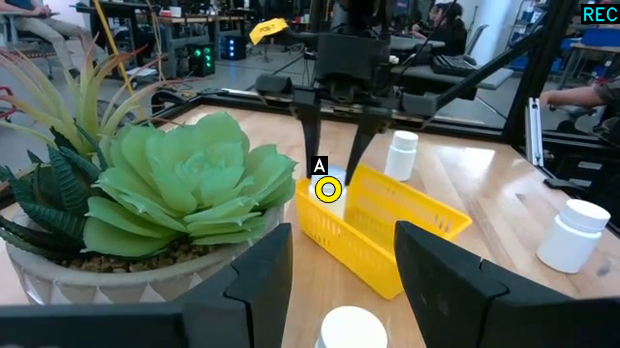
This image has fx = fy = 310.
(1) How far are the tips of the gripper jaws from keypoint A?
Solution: 8.0 inches
